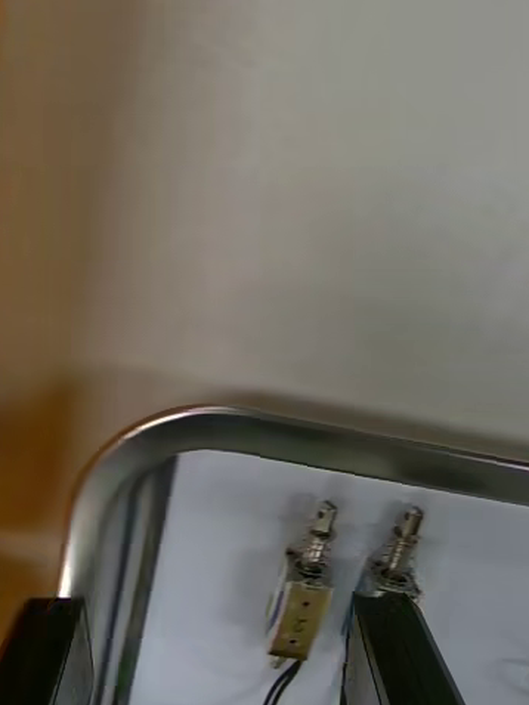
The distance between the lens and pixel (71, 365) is 16.8 cm.
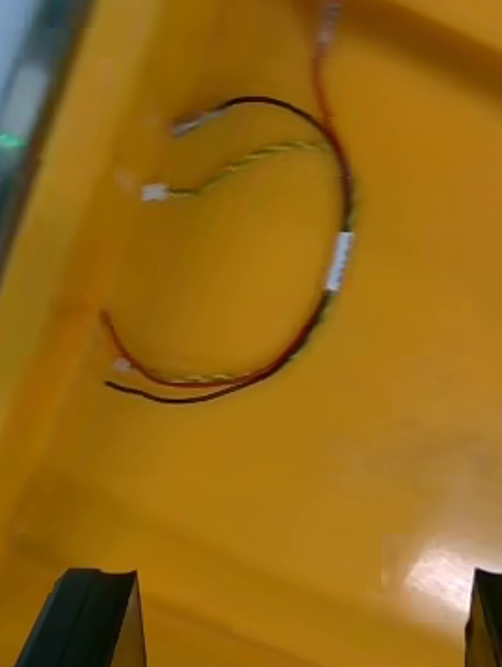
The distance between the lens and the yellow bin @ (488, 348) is 27.9 cm.
